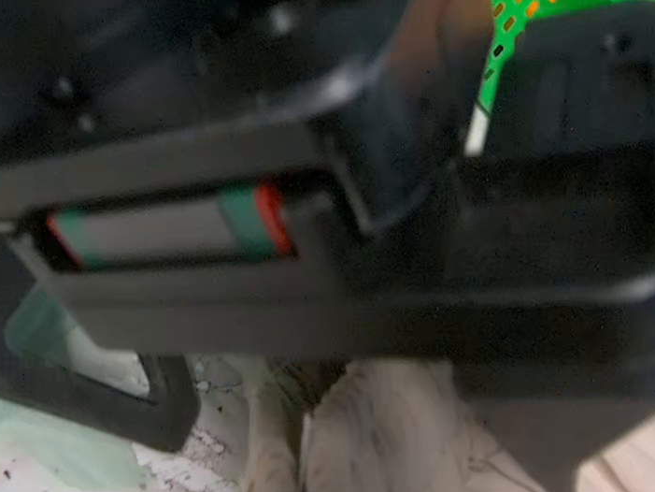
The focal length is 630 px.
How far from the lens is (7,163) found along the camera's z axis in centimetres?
6.3

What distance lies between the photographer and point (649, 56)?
0.255 ft

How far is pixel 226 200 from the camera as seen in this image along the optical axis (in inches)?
2.22

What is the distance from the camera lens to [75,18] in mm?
61

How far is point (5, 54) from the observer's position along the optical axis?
0.200ft

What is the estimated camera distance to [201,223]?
0.059 meters

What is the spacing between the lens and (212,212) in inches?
2.29
